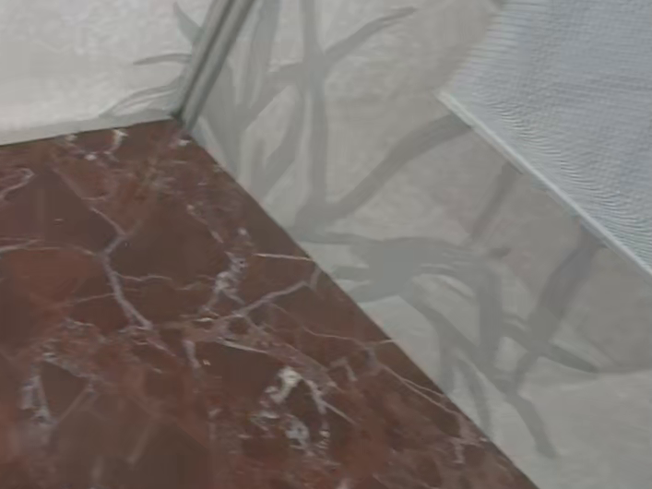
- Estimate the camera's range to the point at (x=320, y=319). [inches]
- 26.0 inches
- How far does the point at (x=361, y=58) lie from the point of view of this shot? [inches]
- 29.8 inches
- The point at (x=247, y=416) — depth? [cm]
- 50.0 centimetres
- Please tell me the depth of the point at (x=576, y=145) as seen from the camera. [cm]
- 59.7 centimetres
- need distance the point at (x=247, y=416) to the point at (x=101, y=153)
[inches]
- 12.4 inches
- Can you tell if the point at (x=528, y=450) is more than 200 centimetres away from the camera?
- no
